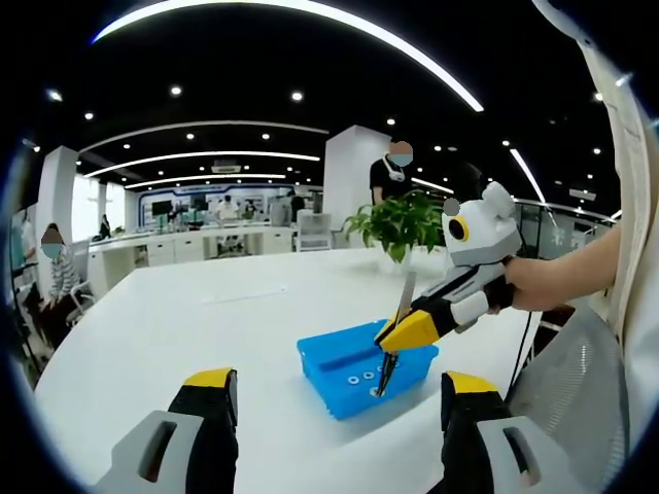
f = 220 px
Depth check: which is nearer the camera, the point at (246,132) or the white tabletop at (206,320)? -> The white tabletop at (206,320).
What is the Euclidean distance between the point at (231,190) and the white tabletop at (206,320), in m? -> 5.31 m.
Is the point at (231,190) or the point at (182,135) the nearer one? -> The point at (182,135).
how far away is the point at (224,182) from the camera in this shot
Answer in m. -> 4.64 m.
the camera and the point at (219,187) more than 2.8 m apart? -> Yes.
